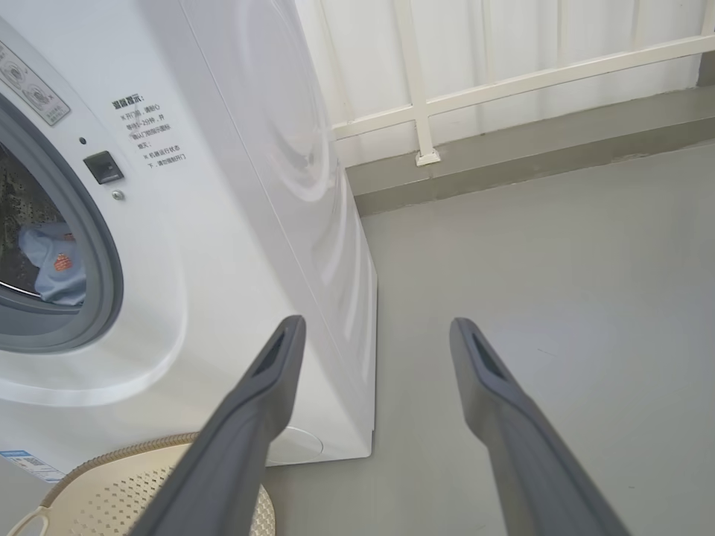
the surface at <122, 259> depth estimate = 31.8 centimetres
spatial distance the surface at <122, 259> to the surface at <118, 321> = 8.5 centimetres
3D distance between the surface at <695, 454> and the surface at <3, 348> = 77.0 centimetres
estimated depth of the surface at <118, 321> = 36.6 centimetres
